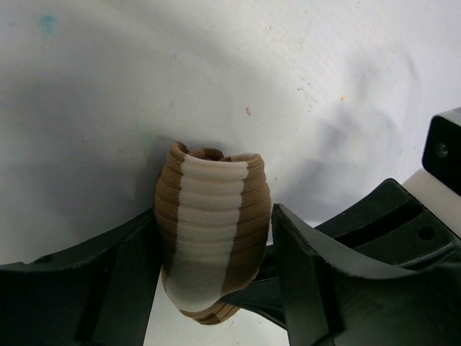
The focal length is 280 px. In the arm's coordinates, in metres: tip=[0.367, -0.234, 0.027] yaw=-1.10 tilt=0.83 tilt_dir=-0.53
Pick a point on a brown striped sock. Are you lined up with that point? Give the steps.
Brown striped sock: pixel (213, 205)
Where the gripper would land if lowered straight down: (218, 208)
Offset right in the picture ≈ -0.015 m
Offset up in the picture ≈ 0.017 m
Picture right, in the arm's axes = (cos(yaw), sin(yaw)) = (cos(-1.10), sin(-1.10)) = (0.454, -0.891)
Picture up, in the arm's axes = (-sin(yaw), cos(yaw)) = (0.891, 0.454)
Move = offset right * picture right + offset up * picture up = -0.015 * (0.454, -0.891) + 0.017 * (0.891, 0.454) = (0.008, 0.021) m
Goal = tip + move = (0.367, -0.234) + (0.008, 0.021) = (0.375, -0.213) m
Length of the move = sqrt(0.008^2 + 0.021^2) = 0.022 m
Lined up (within 0.02 m)? 0.022 >= 0.02, so no
